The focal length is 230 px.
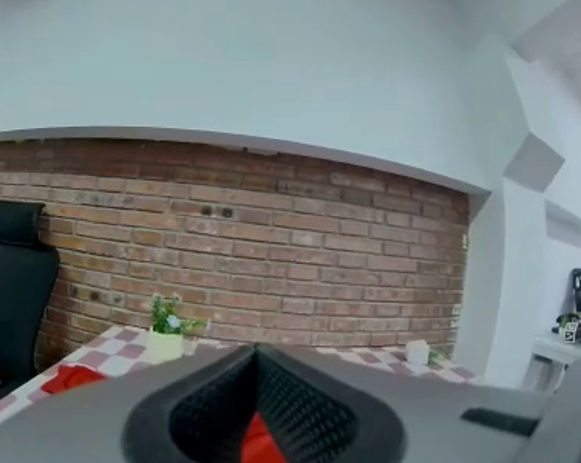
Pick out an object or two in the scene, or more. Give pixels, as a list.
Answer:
- black office chair (5,289)

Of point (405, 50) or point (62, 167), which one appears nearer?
point (62, 167)

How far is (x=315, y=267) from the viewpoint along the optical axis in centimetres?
81.4

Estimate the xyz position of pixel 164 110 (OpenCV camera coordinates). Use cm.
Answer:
(-37.2, -37.7, 59.8)

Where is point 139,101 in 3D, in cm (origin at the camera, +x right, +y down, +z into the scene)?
(-45.9, -41.9, 58.2)

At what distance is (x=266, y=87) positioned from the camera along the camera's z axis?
668mm

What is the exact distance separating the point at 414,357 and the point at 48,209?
1.442 m

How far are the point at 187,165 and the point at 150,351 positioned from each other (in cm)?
60.1

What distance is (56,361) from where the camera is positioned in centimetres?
56.7

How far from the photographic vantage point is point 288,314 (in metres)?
0.783

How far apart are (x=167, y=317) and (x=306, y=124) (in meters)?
0.688

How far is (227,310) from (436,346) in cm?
91.3

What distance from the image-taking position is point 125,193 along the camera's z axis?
2.245ft

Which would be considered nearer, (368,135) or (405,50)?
(368,135)

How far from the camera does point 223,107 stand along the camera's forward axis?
63.7 cm

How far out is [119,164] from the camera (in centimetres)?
68.2

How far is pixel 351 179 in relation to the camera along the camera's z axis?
0.862m

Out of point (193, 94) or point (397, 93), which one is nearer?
point (193, 94)
